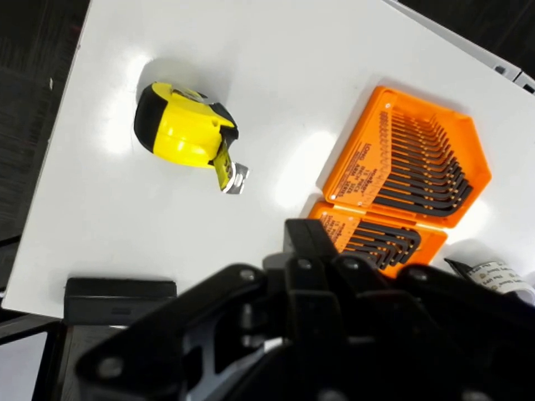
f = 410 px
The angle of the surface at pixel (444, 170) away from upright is 87 deg.
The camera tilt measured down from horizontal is 54 deg.
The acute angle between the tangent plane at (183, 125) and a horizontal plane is 16 deg.
